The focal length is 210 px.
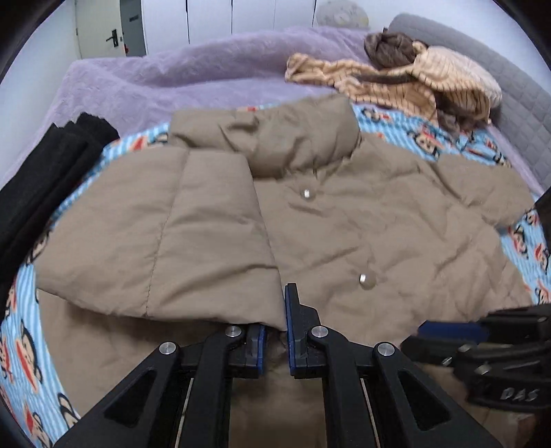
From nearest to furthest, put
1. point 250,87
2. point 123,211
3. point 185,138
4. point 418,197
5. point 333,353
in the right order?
point 333,353
point 123,211
point 185,138
point 418,197
point 250,87

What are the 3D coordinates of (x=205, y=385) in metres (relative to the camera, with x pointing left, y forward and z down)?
(0.021, 0.048, 0.044)

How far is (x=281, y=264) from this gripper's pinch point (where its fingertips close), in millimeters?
31

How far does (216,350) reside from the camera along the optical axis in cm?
6.5

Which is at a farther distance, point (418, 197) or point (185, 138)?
point (418, 197)

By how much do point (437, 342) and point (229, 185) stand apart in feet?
0.549

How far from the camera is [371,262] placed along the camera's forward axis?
0.544 ft

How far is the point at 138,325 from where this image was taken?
0.349 feet

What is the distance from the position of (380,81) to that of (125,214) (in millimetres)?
604

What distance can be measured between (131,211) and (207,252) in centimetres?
5.5

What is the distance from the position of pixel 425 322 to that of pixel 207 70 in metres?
0.624

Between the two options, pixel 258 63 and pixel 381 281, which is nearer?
pixel 381 281

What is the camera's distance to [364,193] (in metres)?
0.216

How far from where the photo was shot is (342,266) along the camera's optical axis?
0.531 ft

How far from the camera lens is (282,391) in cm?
10.6

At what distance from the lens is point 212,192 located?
0.114 meters

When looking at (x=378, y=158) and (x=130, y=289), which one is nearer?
(x=130, y=289)

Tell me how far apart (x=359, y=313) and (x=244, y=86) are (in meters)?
0.506

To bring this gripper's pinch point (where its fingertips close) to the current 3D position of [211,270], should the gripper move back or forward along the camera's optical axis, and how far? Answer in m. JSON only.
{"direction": "back", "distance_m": 0.042}

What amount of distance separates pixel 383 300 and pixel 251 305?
0.111m

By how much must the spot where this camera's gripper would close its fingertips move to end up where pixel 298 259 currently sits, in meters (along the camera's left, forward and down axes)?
(-0.016, 0.032, -0.016)

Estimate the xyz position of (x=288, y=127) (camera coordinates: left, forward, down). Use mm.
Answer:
(-13, 212, -118)

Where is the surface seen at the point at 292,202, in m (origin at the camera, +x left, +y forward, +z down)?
(-0.014, 0.194, -0.030)

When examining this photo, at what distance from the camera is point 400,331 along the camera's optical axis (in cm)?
12.5

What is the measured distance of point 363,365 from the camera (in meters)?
0.061

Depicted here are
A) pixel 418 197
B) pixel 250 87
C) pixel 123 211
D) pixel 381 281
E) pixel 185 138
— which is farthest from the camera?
pixel 250 87

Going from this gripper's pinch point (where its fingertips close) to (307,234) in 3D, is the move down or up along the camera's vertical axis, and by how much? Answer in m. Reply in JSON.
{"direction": "up", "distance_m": 0.035}
